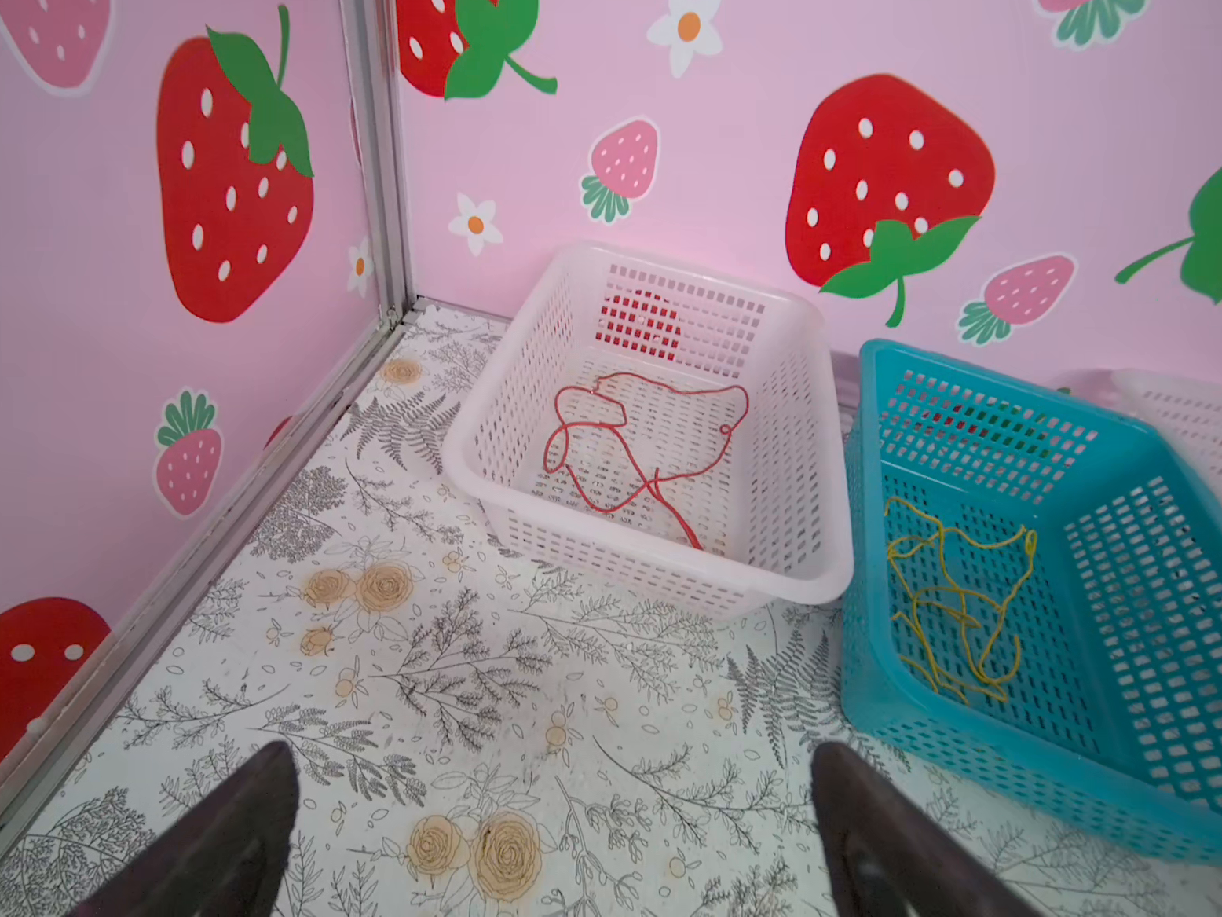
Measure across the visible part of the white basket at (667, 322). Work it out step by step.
True size ≈ 26.4 cm
Edges: (486, 366), (845, 488)
Size in the image = √((845 - 486)² + (488 - 366)²) = 379 px
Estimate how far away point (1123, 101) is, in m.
0.415
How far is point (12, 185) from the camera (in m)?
0.258
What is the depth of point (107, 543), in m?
0.359
